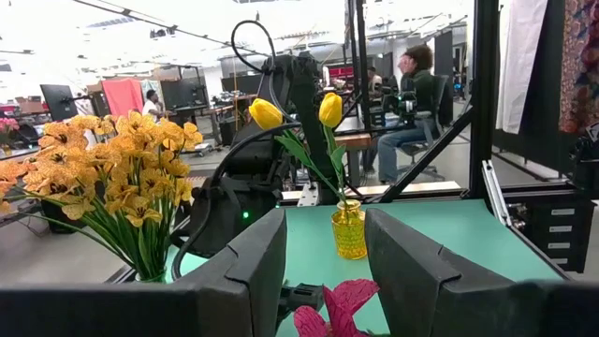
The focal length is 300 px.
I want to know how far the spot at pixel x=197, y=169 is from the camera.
About 452.6 centimetres
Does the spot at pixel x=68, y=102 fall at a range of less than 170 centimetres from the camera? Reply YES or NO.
NO
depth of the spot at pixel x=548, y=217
About 70.7 centimetres
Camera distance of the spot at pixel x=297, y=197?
About 89.7 centimetres
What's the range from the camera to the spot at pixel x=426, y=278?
About 6.4 centimetres
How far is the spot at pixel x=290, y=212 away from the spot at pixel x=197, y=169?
About 401.9 centimetres
